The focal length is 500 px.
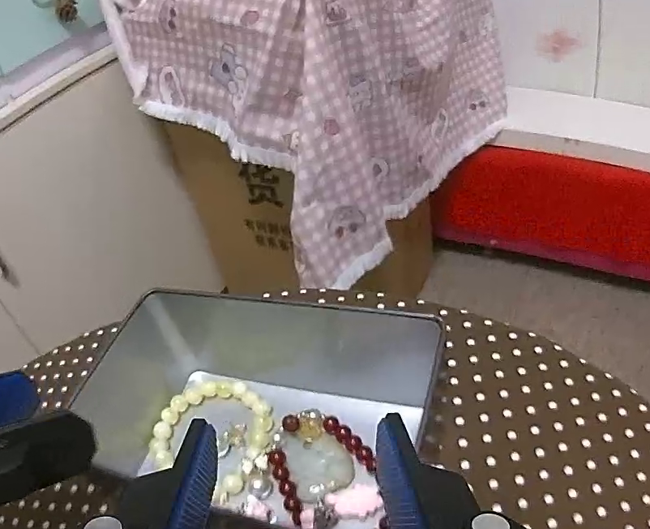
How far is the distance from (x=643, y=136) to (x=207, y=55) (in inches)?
38.86

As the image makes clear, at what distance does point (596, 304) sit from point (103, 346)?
1204 mm

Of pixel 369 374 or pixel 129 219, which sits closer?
pixel 369 374

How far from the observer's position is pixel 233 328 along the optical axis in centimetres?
23.3

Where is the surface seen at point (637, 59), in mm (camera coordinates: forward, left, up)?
(1083, -844, 570)

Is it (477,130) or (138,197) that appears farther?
(477,130)

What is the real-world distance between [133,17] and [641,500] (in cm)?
101.5

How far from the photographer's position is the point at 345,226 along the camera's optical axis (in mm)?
805

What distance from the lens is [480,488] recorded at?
0.647 ft

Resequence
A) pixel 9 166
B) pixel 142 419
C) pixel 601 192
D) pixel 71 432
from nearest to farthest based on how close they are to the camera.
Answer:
pixel 71 432
pixel 142 419
pixel 9 166
pixel 601 192

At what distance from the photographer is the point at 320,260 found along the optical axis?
0.79m

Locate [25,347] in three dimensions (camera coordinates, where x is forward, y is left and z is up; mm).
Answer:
(807, 556, -145)

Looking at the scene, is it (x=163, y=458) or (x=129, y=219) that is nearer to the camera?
(x=163, y=458)

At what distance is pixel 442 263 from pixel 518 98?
0.51m

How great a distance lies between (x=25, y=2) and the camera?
2.481 ft

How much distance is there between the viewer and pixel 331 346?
0.722 ft

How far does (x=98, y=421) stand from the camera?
0.20 metres

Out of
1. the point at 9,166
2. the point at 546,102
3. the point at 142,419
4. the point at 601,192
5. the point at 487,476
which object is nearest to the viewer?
the point at 487,476

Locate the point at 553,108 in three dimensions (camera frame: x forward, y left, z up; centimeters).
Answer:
(116.8, -59.5, 41.4)

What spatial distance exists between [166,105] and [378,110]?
0.40 meters

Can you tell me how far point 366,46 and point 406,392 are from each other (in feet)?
2.23

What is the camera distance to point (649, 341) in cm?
103.7

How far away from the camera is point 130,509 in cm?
7.8
